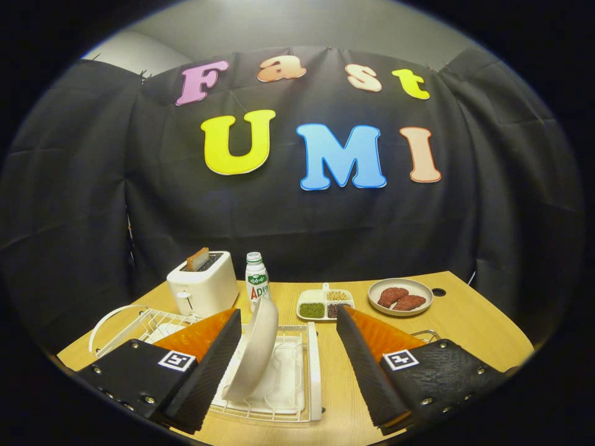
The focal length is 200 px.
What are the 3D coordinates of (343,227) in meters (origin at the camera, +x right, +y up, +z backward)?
(0.144, -0.014, -0.633)

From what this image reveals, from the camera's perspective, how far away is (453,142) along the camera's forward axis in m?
0.620

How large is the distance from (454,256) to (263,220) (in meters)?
0.754

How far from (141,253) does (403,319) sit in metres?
0.933

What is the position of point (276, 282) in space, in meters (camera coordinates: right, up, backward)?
(-0.068, -0.219, -0.621)

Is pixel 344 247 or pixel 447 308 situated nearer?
pixel 447 308

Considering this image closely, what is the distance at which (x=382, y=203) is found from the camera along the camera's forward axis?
0.630 m

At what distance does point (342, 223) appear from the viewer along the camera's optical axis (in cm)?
63.3

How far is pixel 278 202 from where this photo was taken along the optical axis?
63.4 centimetres

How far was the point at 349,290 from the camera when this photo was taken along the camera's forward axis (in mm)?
529

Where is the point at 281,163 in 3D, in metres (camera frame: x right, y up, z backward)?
(-0.052, 0.220, -0.632)

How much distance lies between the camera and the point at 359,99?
0.630 meters

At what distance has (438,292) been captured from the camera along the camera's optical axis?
16.00 inches

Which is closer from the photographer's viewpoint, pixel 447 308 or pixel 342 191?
pixel 447 308

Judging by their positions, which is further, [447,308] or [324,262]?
[324,262]

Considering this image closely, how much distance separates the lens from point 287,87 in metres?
0.624

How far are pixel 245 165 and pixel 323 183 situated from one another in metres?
0.264

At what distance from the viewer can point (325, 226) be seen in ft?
2.079

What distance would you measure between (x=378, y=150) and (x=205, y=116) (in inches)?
25.67

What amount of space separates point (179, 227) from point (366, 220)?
0.640 m

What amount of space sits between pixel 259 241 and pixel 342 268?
28.8cm
